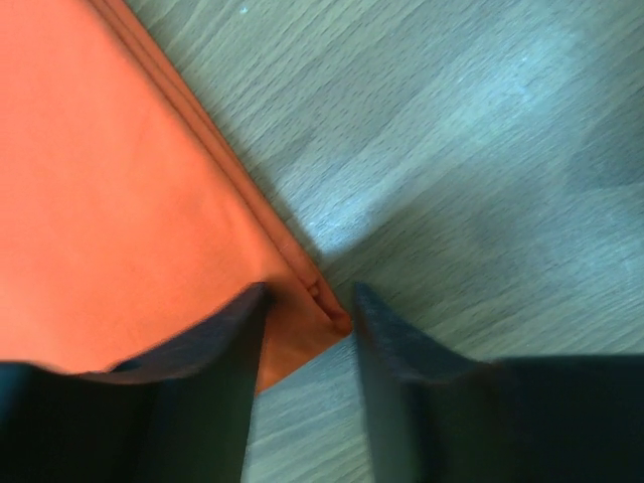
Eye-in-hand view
Camera distance of pixel (456, 303)? Tell me briefly.
Answer: 13.8 centimetres or so.
What is the distance between the camera and pixel (386, 233)? Answer in a sentence.
Answer: The camera is 14.2 centimetres from pixel (386, 233).
Which lies at a shorter distance from the camera: pixel (538, 76) or pixel (45, 19)? Answer in a sentence.
Answer: That's pixel (538, 76).
Quick sanity check: pixel (621, 40) more than 19 centimetres out from the camera?
Answer: no
Are the camera and pixel (110, 199) more than 10 centimetres apart?
Answer: yes
What's the range from the camera to pixel (139, 171)? Answer in a sentence.
Answer: It's 16.5 centimetres away.
Any idea how far pixel (621, 40) is from pixel (538, 76)? Tell me briefly.
Answer: Close to 2.2 centimetres.
How much is the distance from pixel (139, 171) to pixel (456, 303)? Tell me briefly.
Answer: Looks like 13.7 centimetres.
